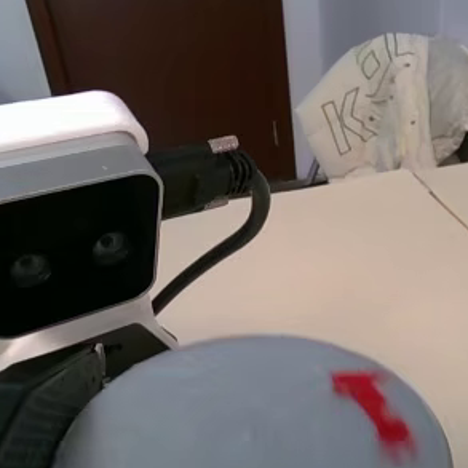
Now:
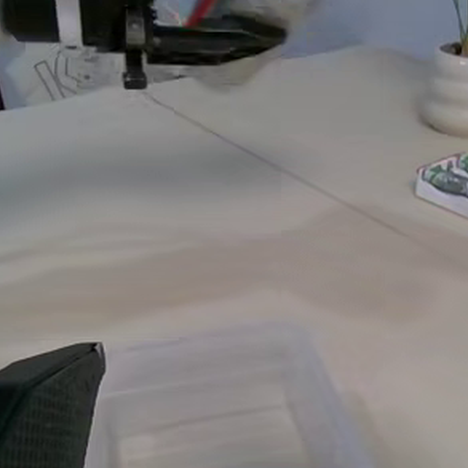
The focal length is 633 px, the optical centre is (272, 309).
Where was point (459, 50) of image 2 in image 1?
out of view
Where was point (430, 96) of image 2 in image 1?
out of view
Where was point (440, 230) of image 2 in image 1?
out of view
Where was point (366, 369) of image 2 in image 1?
out of view
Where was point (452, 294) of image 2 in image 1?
out of view
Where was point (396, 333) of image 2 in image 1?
out of view
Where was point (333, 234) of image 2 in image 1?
out of view
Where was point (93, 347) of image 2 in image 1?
on the gripper
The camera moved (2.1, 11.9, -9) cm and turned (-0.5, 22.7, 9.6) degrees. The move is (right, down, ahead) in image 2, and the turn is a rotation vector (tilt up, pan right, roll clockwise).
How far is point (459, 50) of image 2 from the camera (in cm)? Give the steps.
Match in image 1: out of view, so can't triangulate
Depth: about 64.2 cm
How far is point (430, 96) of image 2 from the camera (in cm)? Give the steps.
Match in image 1: out of view, so can't triangulate
Depth: about 63.5 cm
